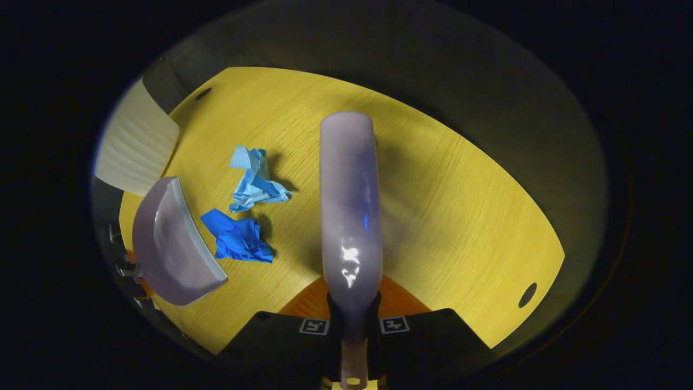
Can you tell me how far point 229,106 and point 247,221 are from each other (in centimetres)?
26.7

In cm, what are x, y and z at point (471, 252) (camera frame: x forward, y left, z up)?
(15.8, -14.5, -7.1)

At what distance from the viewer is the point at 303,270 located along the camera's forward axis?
0.158 metres

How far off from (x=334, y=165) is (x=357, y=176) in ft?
0.052

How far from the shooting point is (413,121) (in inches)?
7.67

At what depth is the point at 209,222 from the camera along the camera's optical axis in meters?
0.110

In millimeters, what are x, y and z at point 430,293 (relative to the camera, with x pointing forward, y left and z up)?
(146, -89, -115)

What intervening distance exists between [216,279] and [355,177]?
225 millimetres

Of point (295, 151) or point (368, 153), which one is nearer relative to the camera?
point (368, 153)

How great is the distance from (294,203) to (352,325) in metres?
0.138

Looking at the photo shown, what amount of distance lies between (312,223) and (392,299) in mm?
112

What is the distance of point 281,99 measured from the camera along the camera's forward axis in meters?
0.212

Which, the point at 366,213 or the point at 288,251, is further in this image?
the point at 288,251

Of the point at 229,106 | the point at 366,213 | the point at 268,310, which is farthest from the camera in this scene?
the point at 229,106

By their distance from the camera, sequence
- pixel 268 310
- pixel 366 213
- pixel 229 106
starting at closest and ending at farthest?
pixel 366 213 < pixel 268 310 < pixel 229 106

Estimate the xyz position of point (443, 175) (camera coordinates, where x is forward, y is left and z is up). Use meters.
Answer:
(0.177, -0.109, 0.030)

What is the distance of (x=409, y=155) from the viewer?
0.182 meters

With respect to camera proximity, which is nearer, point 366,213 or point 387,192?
point 366,213

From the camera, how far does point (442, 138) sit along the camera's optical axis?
189 mm

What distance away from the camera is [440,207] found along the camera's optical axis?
16.9 centimetres

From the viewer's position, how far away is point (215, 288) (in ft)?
0.491

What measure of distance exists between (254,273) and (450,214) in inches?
9.04

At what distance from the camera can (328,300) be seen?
9.1 centimetres
